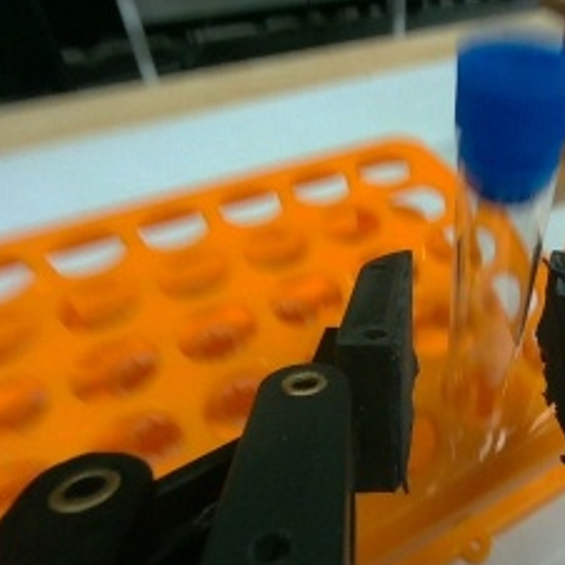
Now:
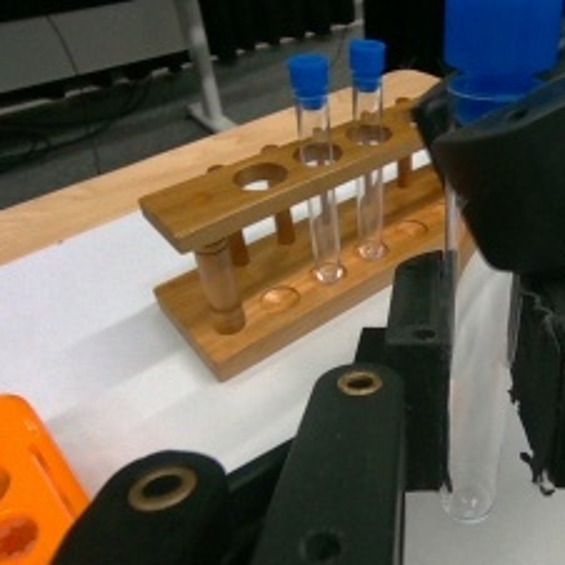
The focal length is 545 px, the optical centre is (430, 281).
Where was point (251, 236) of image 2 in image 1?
hidden
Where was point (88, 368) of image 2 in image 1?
hidden
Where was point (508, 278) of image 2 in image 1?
moved
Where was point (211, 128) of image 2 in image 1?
hidden
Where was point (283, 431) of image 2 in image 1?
out of view
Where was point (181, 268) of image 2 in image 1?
hidden
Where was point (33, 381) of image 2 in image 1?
hidden
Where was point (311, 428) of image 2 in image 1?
on the gripper
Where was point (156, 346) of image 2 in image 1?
hidden
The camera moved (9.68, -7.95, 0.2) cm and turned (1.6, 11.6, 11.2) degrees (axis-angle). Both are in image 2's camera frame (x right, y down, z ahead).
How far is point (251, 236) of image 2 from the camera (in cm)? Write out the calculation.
Match in image 1: hidden, so can't triangulate
Depth: about 33.7 cm
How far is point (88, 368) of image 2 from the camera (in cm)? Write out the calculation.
Match in image 1: hidden, so can't triangulate
Depth: about 25.7 cm
